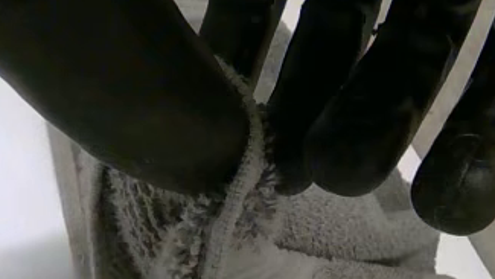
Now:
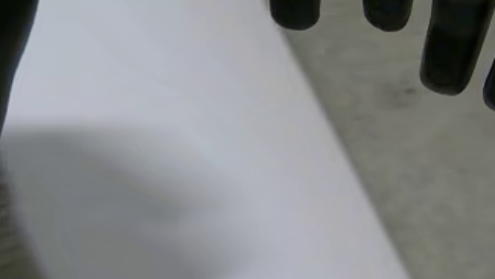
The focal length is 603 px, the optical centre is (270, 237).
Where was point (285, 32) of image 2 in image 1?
[475, 242]
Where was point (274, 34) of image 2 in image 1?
[466, 246]
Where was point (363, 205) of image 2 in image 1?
out of view
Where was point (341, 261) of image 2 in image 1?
out of view
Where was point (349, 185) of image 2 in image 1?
out of view
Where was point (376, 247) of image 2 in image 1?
out of view
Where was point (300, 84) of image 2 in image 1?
out of view
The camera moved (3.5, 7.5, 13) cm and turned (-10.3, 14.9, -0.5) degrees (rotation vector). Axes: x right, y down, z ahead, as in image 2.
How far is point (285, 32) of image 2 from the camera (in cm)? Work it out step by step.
Same point in image 1: (475, 242)
Lens distortion: small
Corrected for the turn = (475, 242) rotated by (10.3, -14.9, 0.5) degrees = (313, 136)
Shift in y = 136 - 32 = 104 px
Pixels from centre = 136 - 237 = -101 px
Depth = (focal length · move down - pixels from centre · move ahead) / shift = (603 · 7.5 - (-101) · 13) / 104 = (4522.5 - (-1313)) / 104 = 5835.5 / 104 = 56.1 cm
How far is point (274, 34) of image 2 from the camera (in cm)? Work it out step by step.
Same point in image 1: (466, 246)
Lens distortion: small
Corrected for the turn = (466, 246) rotated by (10.3, -14.9, 0.5) degrees = (304, 139)
Shift in y = 139 - 34 = 105 px
Pixels from centre = 139 - 237 = -98 px
Depth = (focal length · move down - pixels from centre · move ahead) / shift = (603 · 7.5 - (-98) · 13) / 105 = (4522.5 - (-1274)) / 105 = 5796.5 / 105 = 55.2 cm
